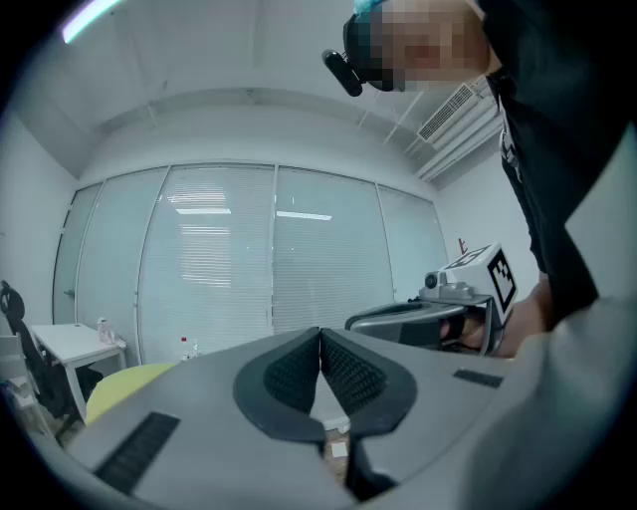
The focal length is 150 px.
What is the Euclidean distance between pixel (190, 228) and pixel (338, 270), in m? Just the number.
Answer: 1.26
Quick one: depth of pixel (338, 270), in m? Just the number.
Answer: 1.22
does pixel (341, 379) sit closer to the lens than pixel (261, 196) does
Answer: Yes
Compute the depth of pixel (190, 228) in camera coordinates. Measure in m. Just the number.
Answer: 0.98
Need the farther of pixel (207, 333) and pixel (405, 258) from the camera.
Answer: pixel (405, 258)
